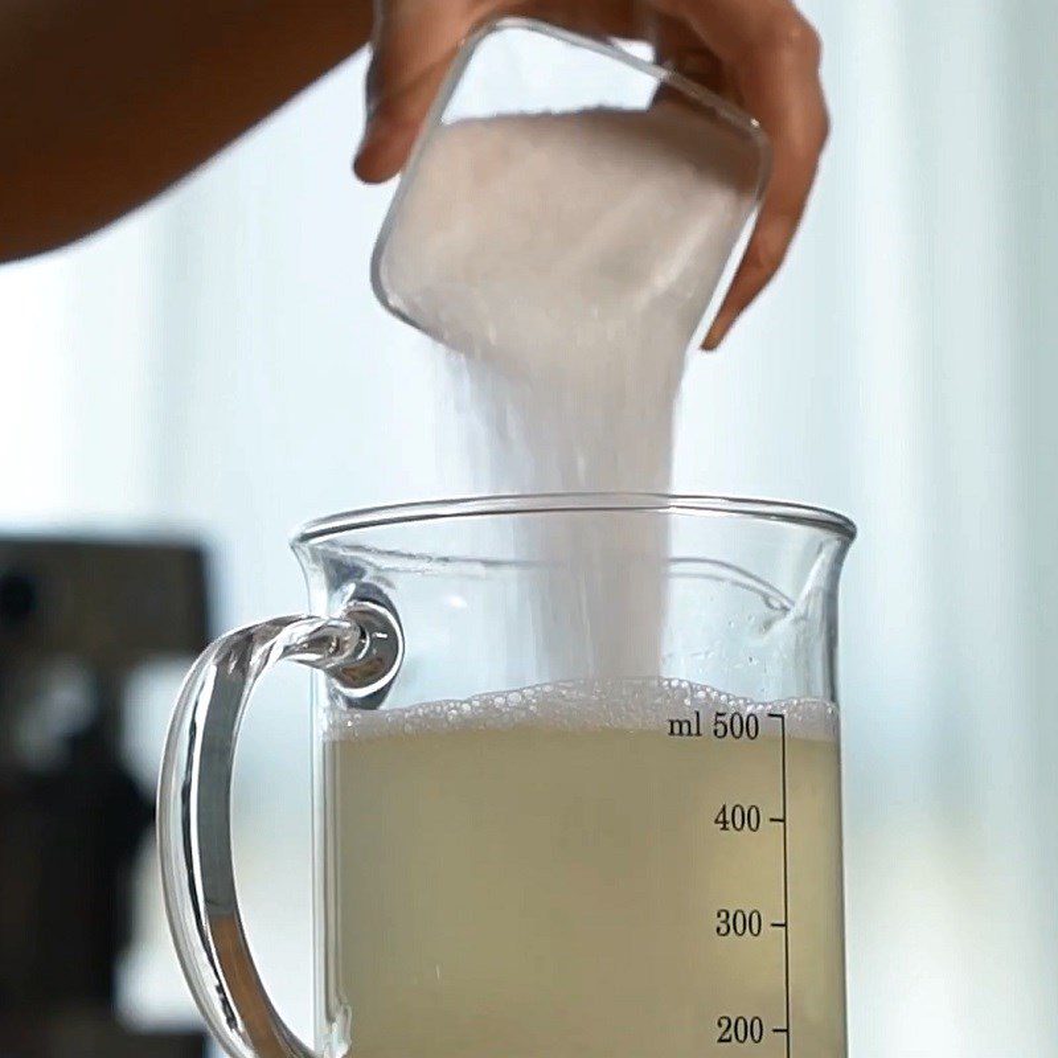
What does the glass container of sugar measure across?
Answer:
2.5 in
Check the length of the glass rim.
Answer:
3.5 in
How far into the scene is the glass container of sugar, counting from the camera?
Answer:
21.9 in
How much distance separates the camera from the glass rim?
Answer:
18.4 in
